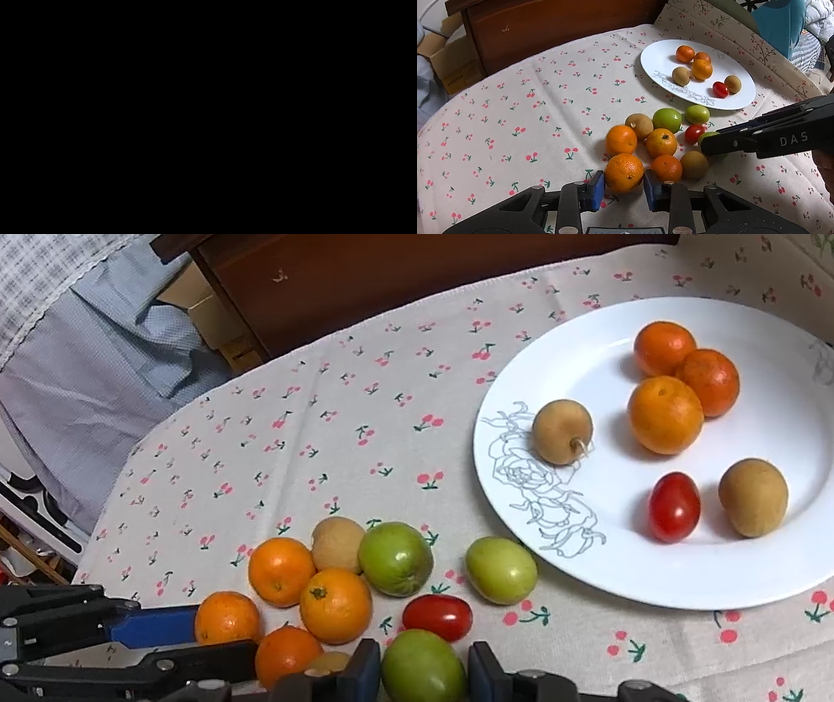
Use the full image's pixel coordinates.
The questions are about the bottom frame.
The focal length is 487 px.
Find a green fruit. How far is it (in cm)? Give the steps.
Location: (424, 675)
Opposite edges: (390, 699), (457, 655)
Apparent size = √((457 − 390)² + (699 − 655)²) = 80 px
Actual size ≈ 2.4 cm
Distance from the camera = focal length × actual size / apparent size = 487 × 2.4 / 80 = 14.6 cm
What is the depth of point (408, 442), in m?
0.271
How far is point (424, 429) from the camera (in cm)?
27.3
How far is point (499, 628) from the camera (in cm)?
18.3
